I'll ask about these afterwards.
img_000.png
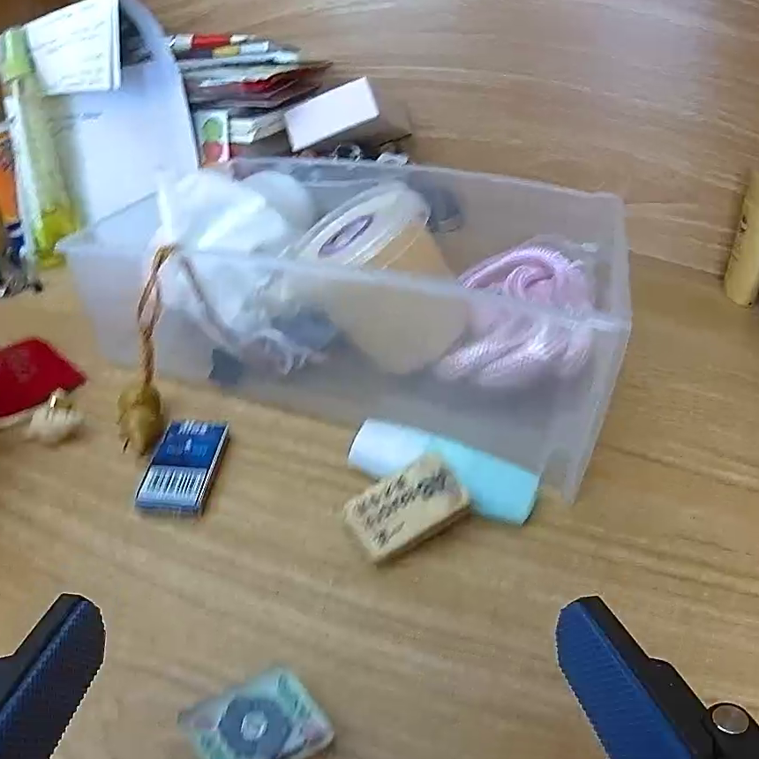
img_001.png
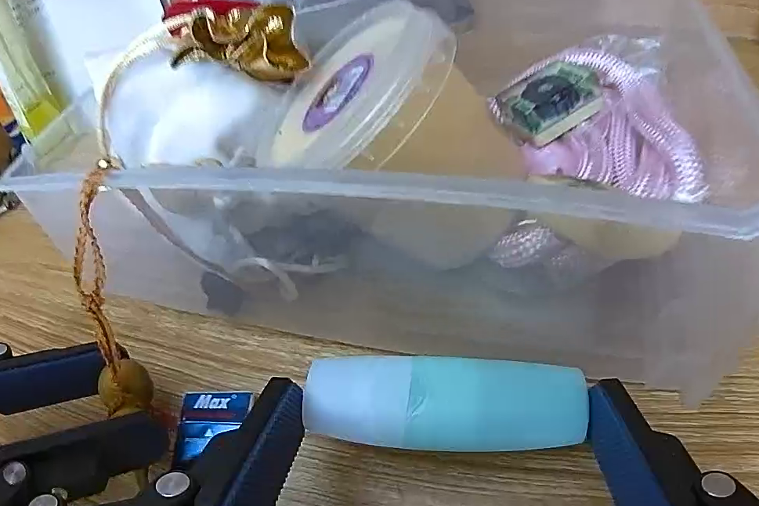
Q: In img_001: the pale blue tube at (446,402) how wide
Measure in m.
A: Probably around 0.023 m.
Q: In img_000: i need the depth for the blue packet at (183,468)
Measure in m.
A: It's 0.211 m away.
